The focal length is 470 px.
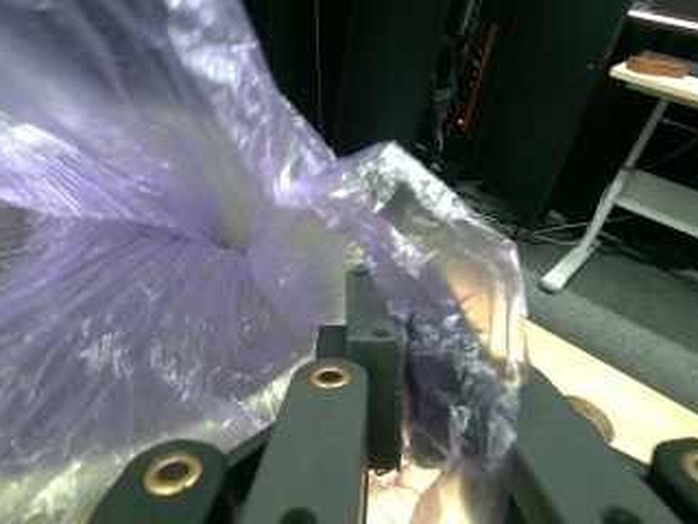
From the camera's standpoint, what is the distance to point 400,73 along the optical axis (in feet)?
4.922

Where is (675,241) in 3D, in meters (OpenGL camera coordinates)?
(1.259, 0.080, -1.815)

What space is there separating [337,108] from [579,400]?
4.680 feet

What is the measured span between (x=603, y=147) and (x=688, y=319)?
66.6 centimetres

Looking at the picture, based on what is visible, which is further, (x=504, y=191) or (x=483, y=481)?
(x=504, y=191)

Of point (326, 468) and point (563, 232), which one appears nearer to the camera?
point (326, 468)

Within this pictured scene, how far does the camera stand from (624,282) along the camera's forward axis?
174.8 centimetres

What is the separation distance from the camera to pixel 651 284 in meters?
1.765

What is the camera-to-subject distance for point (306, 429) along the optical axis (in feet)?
0.198

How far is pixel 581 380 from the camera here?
41.9 centimetres

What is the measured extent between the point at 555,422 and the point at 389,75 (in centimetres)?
158.2

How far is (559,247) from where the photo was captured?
1.877 metres

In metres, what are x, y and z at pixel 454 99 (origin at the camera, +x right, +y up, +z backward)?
(0.427, 0.658, -1.913)

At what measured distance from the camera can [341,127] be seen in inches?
65.41

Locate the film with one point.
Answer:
(162,271)

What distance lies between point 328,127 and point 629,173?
106.2 centimetres

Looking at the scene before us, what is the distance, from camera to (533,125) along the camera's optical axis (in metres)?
1.661

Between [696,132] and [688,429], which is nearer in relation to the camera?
[688,429]
